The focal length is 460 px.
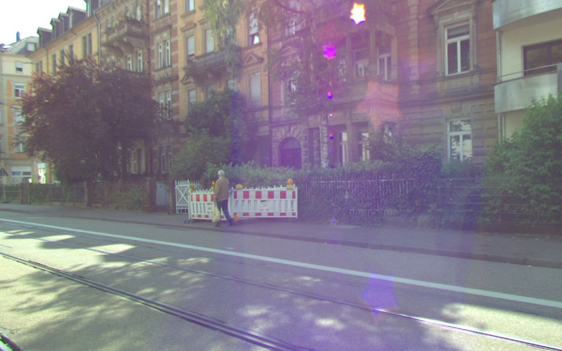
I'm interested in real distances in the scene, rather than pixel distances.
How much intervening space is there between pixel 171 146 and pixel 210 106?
814 cm

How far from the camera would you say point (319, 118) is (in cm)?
2001

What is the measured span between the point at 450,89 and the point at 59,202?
2718 cm

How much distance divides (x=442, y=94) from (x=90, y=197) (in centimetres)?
2075

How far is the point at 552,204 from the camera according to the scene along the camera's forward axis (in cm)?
963

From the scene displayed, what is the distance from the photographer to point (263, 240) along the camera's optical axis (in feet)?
38.0

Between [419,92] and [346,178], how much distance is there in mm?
6738

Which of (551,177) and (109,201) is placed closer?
(551,177)

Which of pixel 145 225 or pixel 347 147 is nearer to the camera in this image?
pixel 145 225

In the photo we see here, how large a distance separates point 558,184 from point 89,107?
76.3 feet

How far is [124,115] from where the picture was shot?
27238 millimetres

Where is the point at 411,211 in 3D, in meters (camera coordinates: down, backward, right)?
(0.96, -12.26, 3.58)

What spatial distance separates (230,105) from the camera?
2551 centimetres

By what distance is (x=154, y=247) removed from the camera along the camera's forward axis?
10770mm

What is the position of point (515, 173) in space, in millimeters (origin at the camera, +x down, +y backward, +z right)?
(-46, -11771, 6329)

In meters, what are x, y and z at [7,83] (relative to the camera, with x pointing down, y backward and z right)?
(-12.71, -69.16, -38.46)

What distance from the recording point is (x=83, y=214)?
916 inches

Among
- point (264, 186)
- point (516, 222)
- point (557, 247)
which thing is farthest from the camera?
point (264, 186)

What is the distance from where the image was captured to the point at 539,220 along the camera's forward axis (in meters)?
9.86

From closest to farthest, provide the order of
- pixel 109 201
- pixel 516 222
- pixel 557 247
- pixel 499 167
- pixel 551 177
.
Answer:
pixel 557 247, pixel 551 177, pixel 516 222, pixel 499 167, pixel 109 201

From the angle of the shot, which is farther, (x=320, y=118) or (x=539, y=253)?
(x=320, y=118)

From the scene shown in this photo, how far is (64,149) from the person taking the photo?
25711 mm

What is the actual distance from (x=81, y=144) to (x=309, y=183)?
68.8ft
